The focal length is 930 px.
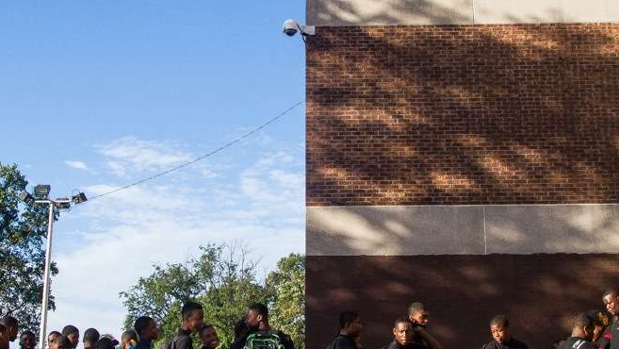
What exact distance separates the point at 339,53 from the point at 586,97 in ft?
12.6

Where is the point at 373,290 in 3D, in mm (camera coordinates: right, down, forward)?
(936, 1687, 13623)

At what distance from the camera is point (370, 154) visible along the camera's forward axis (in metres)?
14.1

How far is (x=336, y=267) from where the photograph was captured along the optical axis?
13693 mm

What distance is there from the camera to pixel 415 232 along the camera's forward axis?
45.3 ft

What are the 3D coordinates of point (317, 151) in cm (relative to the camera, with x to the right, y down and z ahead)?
(13, -35, 1418)

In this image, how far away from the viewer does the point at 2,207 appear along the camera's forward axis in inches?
1639

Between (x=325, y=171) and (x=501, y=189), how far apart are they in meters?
2.64

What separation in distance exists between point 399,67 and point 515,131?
2023 mm

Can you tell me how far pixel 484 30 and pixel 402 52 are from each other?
1.33m

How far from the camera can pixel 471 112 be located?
46.8 feet

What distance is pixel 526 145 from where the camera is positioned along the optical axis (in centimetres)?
1409

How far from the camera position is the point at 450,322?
13.5m

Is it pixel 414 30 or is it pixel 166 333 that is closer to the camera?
pixel 414 30

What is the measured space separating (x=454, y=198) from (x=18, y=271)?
31989mm

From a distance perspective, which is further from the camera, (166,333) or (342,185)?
(166,333)

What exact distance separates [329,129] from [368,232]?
67.3 inches

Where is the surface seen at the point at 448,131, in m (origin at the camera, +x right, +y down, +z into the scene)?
(2.12, -0.65, 14.19)

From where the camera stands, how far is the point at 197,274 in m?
64.7

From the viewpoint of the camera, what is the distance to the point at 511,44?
14545 millimetres
